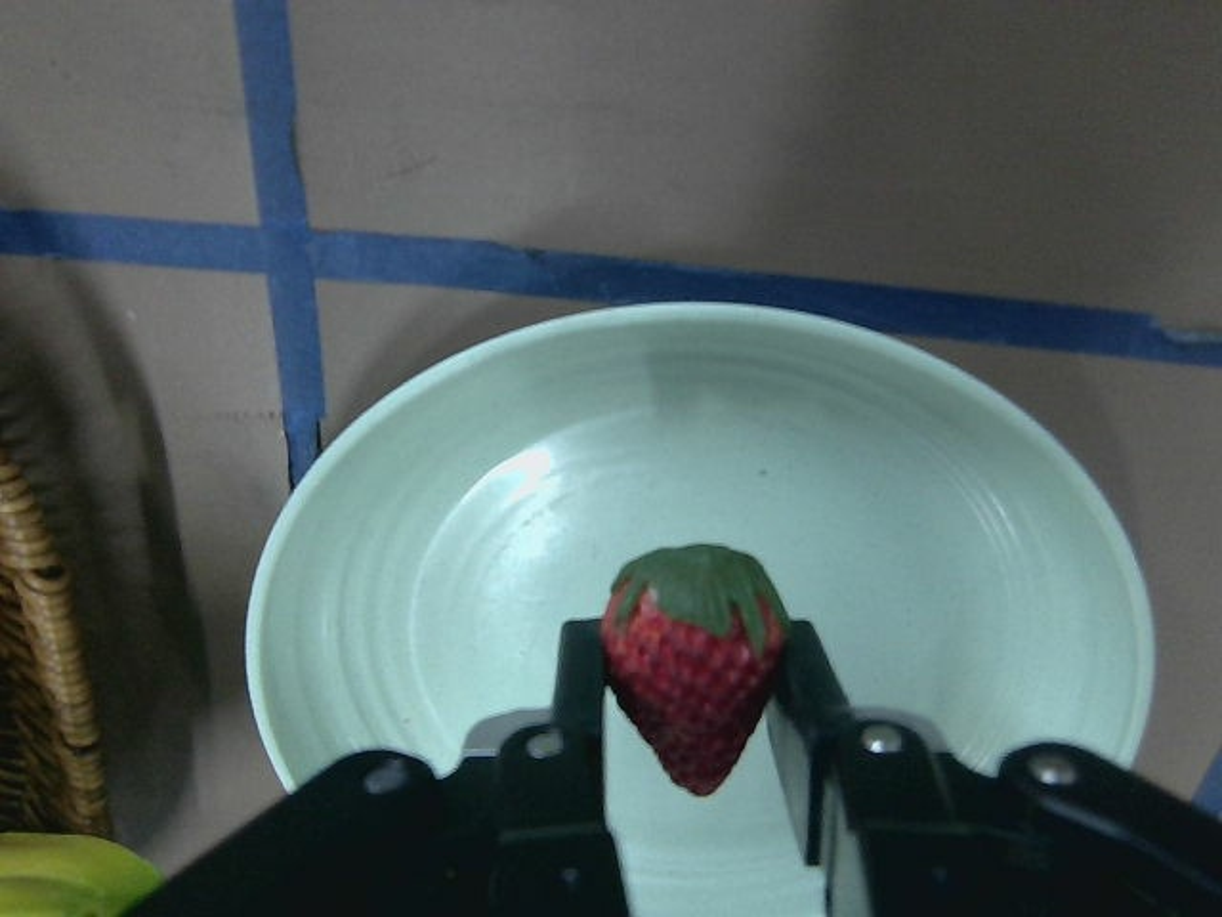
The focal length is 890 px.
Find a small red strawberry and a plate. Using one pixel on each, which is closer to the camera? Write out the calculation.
Small red strawberry: at (694, 629), depth ≈ 13.8 cm
Plate: at (957, 562), depth ≈ 19.4 cm
Comparison: 13.8 < 19.4
Closer to the camera: small red strawberry
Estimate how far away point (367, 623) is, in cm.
20.8
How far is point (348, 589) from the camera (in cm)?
20.0
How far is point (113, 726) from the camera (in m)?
0.247
